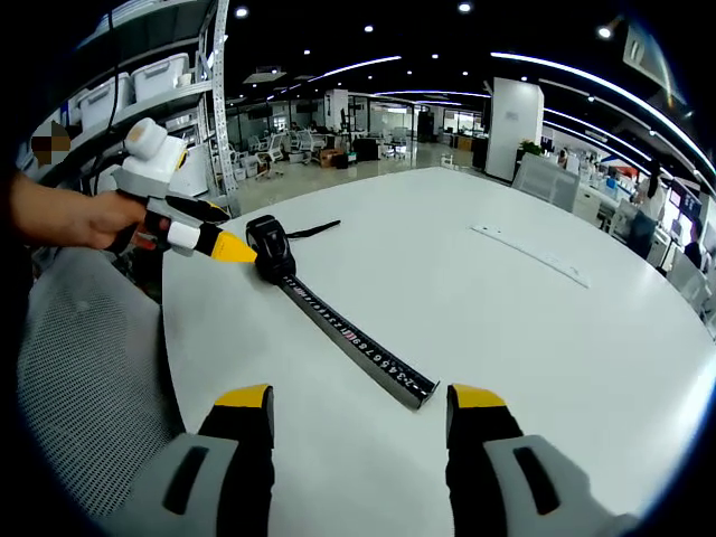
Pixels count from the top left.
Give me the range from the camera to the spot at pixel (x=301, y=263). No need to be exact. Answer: 37 centimeters.
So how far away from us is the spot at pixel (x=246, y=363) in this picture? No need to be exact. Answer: 22 centimeters.
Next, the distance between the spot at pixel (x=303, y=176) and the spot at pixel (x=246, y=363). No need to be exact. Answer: 426 centimeters.
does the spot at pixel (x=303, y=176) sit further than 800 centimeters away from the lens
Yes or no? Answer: No.
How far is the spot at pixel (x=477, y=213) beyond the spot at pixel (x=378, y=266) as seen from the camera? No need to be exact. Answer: 19 centimeters.
